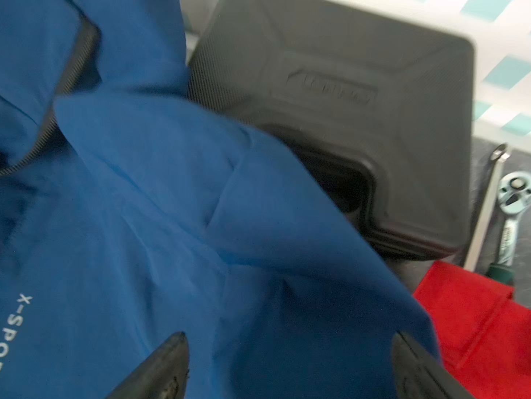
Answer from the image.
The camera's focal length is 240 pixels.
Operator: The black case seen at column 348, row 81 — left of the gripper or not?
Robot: No
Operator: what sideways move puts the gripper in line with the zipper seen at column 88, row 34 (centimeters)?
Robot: Left: 12.2 centimeters
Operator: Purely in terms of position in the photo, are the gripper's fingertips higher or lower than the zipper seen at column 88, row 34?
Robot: Lower
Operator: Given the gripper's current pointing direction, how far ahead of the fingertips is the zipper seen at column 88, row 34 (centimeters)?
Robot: Approx. 11.0 centimeters
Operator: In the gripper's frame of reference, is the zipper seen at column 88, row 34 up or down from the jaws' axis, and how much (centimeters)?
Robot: Up: 11.1 centimeters
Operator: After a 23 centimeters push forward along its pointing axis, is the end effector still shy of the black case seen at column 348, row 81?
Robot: No
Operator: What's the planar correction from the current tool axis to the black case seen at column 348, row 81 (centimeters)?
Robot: Right: 4.5 centimeters / up: 8.8 centimeters
